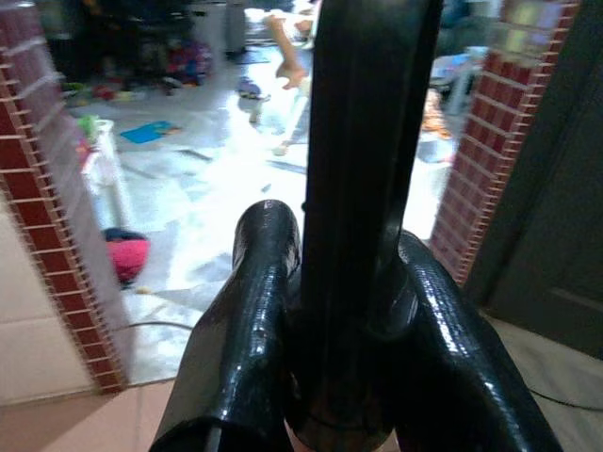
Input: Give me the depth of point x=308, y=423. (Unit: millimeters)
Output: about 68 millimetres
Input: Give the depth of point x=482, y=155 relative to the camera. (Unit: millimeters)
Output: about 907 millimetres
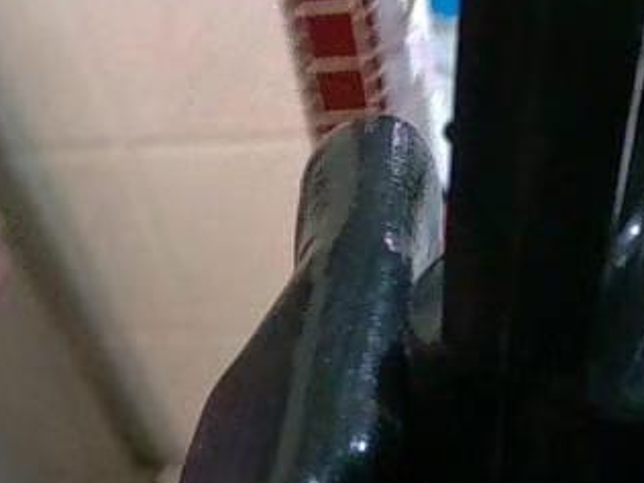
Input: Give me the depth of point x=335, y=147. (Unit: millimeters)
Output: about 96 millimetres
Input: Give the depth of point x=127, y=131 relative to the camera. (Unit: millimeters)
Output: about 792 millimetres
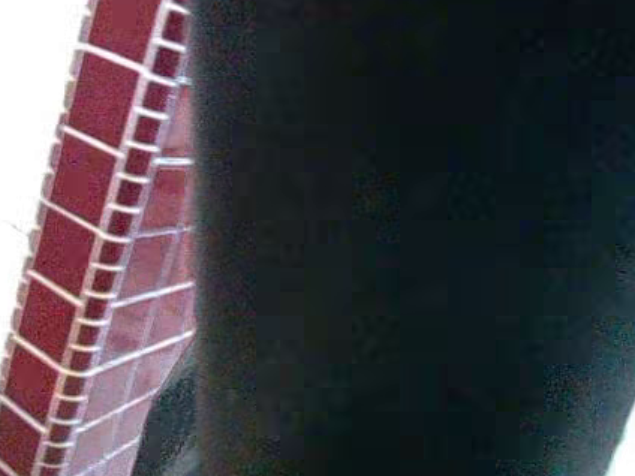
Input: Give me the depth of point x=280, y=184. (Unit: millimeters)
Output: about 76 millimetres
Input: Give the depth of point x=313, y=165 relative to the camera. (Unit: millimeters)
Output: about 75 millimetres
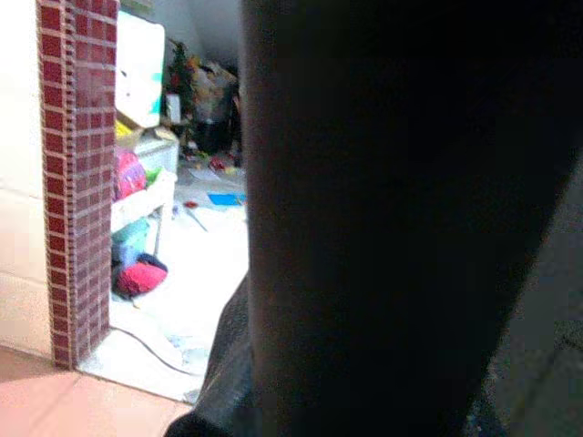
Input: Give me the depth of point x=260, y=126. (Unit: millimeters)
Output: about 72 millimetres
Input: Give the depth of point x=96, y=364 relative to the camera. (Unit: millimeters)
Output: about 1088 millimetres
